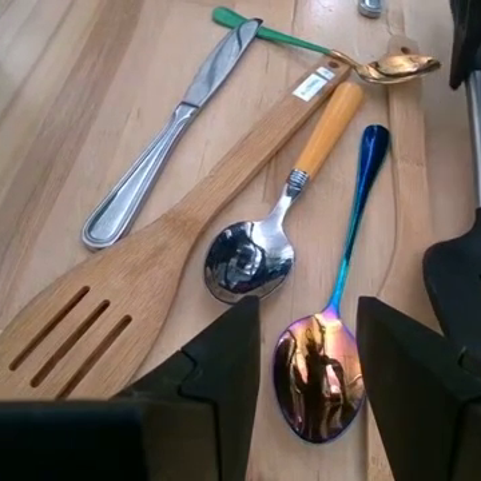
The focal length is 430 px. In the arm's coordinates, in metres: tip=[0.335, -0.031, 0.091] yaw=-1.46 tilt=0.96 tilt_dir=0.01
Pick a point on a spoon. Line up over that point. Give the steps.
Spoon: at (318, 374)
Spot straight below the gripper: (266, 411)
Offset right in the image ≈ 0.019 m
Offset up in the image ≈ 0.011 m
Image right, in the arm's axes = (cos(yaw), sin(yaw)) = (cos(-1.46), sin(-1.46)) = (0.111, -0.994)
Image up, in the arm's axes = (-sin(yaw), cos(yaw)) = (0.994, 0.111)
Move = offset right × image right + offset up × image up = 0.019 × (0.111, -0.994) + 0.011 × (0.994, 0.111) = (0.013, -0.018) m
New position = tip + move = (0.335, -0.031) + (0.013, -0.018) = (0.348, -0.049) m
Length of the move = √(0.013² + (-0.018)²) = 0.022 m
Lined up already (within 0.02 m)? 0.022 ≥ 0.02, so no
